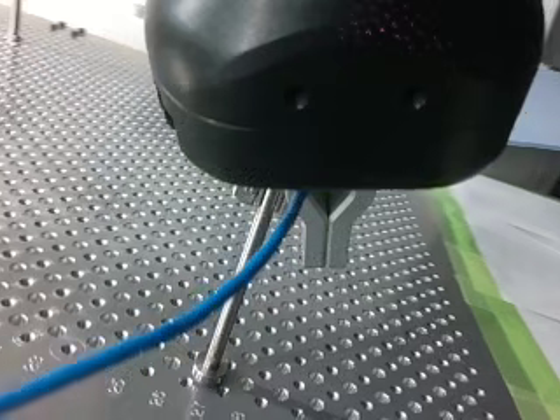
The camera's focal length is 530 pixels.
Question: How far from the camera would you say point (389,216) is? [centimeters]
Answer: 56 cm

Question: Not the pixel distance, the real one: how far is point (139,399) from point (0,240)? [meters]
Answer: 0.15 m

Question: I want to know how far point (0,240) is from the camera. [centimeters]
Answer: 32 cm

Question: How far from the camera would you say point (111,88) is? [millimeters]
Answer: 635 mm

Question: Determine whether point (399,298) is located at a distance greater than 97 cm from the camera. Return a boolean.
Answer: false

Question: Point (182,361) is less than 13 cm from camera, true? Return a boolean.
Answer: false

